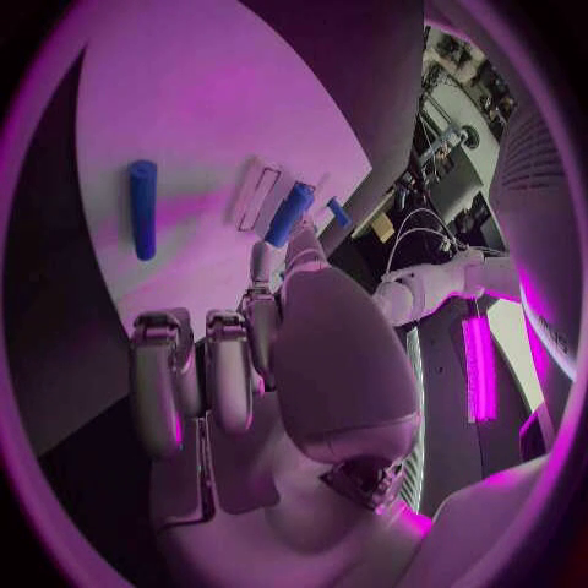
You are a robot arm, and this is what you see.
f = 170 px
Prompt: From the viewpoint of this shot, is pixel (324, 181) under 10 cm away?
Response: no

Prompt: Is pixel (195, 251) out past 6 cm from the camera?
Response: yes

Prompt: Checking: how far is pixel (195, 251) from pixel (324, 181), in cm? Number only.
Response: 17.3

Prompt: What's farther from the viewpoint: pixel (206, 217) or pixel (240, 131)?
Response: pixel (206, 217)

